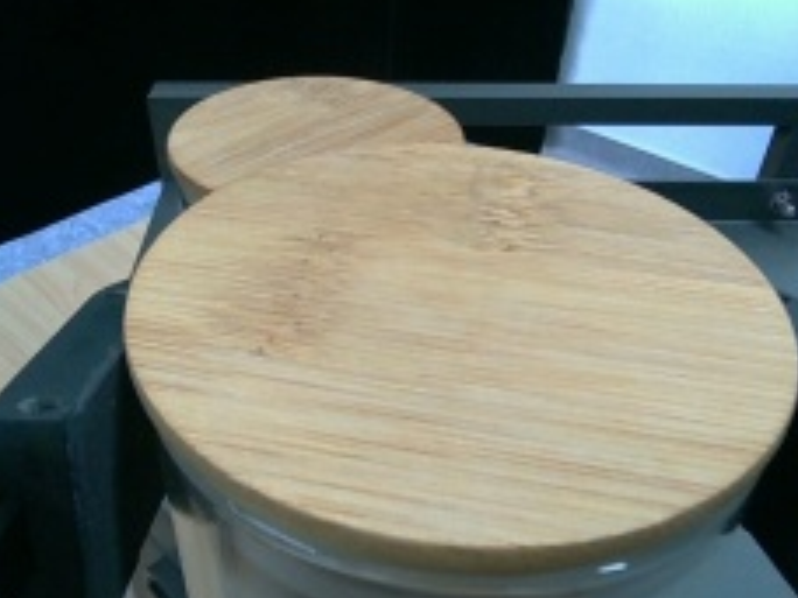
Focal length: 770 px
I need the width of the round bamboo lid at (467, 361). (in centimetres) Approximately 6.1 cm.
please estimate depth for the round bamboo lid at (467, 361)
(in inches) About 2.7 in from the camera.
